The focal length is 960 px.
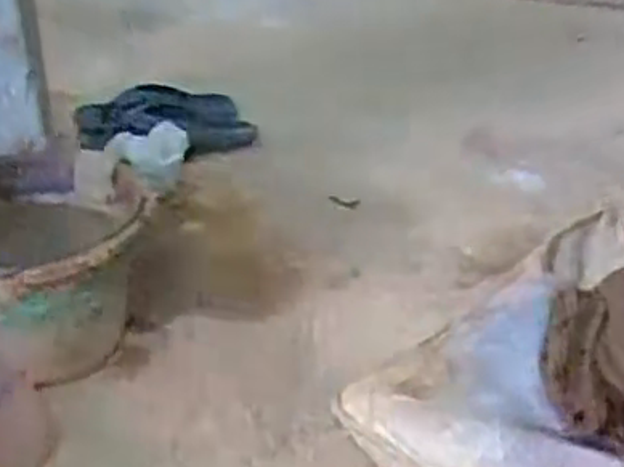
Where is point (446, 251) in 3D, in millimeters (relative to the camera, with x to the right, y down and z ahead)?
(163, 22, 1178)

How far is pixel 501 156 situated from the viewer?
175.0 cm

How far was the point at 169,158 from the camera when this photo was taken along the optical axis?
130.8cm

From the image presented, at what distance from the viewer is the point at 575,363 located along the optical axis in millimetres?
856

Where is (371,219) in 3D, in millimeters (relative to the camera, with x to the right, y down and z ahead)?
(75, -18, 1224)

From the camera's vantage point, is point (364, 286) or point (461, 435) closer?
point (461, 435)

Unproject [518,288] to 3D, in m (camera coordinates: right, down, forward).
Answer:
(0.217, 0.058, 1.022)

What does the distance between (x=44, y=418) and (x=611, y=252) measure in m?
0.696

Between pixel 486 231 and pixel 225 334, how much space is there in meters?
0.381

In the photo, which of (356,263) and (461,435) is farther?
(356,263)

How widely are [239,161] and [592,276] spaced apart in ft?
1.636

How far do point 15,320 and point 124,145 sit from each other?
0.488 meters

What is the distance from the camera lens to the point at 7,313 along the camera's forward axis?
867 millimetres

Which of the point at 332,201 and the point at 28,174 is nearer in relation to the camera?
the point at 28,174

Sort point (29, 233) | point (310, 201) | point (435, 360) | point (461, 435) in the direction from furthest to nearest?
point (310, 201) > point (29, 233) > point (435, 360) > point (461, 435)

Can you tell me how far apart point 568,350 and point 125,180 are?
1.553ft

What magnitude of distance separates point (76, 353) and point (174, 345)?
0.389 feet

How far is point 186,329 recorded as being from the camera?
1.000m

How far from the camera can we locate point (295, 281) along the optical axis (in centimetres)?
110.1

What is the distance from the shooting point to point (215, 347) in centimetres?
102.2

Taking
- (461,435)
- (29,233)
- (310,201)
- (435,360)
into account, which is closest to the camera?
(461,435)

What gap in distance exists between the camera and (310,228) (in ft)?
3.940

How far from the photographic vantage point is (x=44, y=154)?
1.029 meters
